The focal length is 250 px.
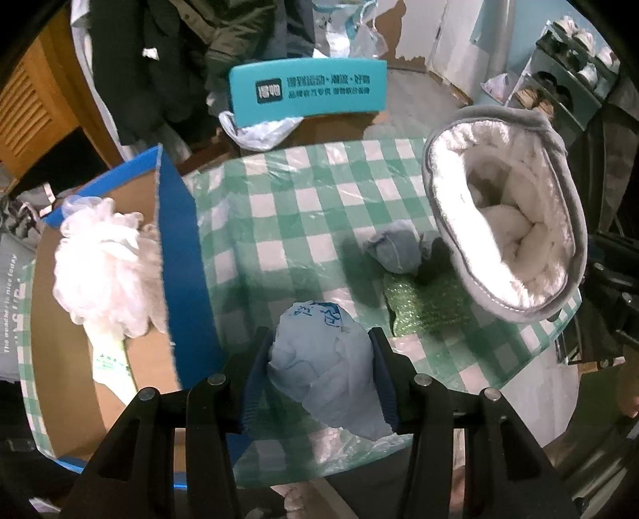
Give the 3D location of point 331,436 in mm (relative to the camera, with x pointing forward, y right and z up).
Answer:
(197, 13, -162)

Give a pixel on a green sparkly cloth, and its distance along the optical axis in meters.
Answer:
(423, 307), 0.259 meters

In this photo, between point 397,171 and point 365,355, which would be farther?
point 397,171

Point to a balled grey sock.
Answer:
(395, 249)

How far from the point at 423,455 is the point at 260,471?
223 millimetres

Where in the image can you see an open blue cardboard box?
[175,248]

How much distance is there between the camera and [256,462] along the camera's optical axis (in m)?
0.186

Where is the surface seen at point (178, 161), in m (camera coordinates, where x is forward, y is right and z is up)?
(0.652, -0.459, 0.352)

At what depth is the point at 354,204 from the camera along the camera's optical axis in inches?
12.33

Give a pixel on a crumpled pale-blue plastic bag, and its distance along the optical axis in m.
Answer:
(326, 355), 0.094 m

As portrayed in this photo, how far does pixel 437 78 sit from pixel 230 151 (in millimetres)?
1646

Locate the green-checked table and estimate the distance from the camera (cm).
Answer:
(303, 208), 30.0 cm

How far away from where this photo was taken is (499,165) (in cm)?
8.8

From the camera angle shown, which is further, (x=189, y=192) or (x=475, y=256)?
(x=189, y=192)

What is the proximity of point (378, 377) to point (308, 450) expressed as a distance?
0.165 meters

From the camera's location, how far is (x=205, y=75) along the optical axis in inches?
14.66

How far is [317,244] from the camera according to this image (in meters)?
0.285

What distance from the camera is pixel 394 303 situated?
10.27 inches

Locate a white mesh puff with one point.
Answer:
(106, 263)

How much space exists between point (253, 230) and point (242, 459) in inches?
10.09

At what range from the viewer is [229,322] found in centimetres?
24.0

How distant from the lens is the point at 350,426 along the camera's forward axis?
105 mm
